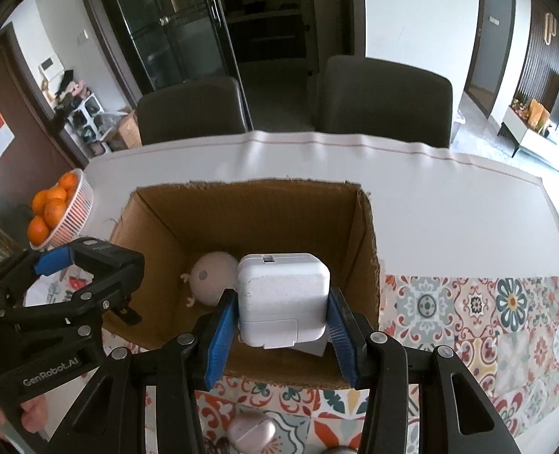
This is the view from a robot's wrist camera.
What's the z-distance of the spot at x=264, y=58 from the camera?
Answer: 99.1 inches
Distance to the spot at x=182, y=88 exceeds distance to the spot at x=444, y=288 by how much?
Answer: 9.0 inches
the depth at the spot at x=124, y=77?
Answer: 42.9 inches
Estimate the camera's range to the spot at x=470, y=177.
Answer: 13.7 inches
Checking: how far is the spot at x=370, y=181 from my camera right now?
Answer: 14.6 inches
What's the depth of the spot at x=189, y=251 in this frame?
Answer: 12.5 inches
The spot at x=470, y=177 and the spot at x=124, y=77: distance?
Answer: 74.1 inches
